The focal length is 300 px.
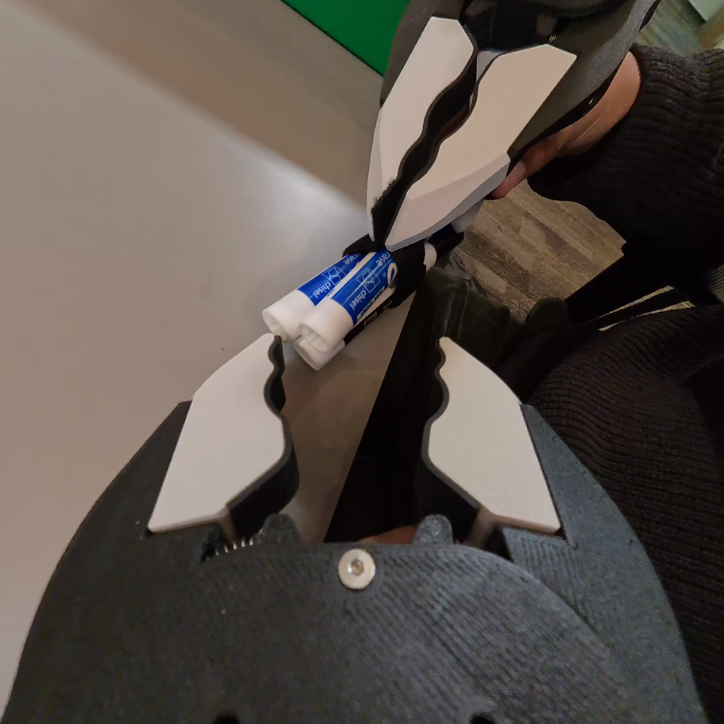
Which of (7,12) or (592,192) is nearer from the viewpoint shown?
(7,12)

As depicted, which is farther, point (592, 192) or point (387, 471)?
point (592, 192)

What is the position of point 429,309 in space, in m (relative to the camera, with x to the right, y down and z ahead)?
(0.064, -0.050, 0.287)

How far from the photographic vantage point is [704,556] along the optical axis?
0.472 ft

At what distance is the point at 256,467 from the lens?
71mm

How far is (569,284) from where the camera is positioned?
4.983ft

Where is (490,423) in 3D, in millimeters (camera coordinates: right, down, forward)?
(35, 17, 84)

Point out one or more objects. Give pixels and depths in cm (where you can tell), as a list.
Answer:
- black band [407,270]
- plain grey tabletop [117,235]: 15.0 cm
- black knit sleeve [646,157]: 19.7 cm

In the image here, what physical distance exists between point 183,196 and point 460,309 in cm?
23.9

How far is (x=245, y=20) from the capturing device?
0.220 m

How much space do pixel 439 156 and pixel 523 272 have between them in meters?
1.517

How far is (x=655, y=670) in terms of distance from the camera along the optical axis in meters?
0.043

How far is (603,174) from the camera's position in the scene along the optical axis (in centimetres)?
21.2

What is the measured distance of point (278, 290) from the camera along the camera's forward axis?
17.5 cm

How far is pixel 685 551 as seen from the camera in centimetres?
14.7

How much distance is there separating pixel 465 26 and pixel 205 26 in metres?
0.188

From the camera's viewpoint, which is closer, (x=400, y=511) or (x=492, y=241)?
(x=400, y=511)

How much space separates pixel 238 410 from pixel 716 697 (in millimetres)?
220
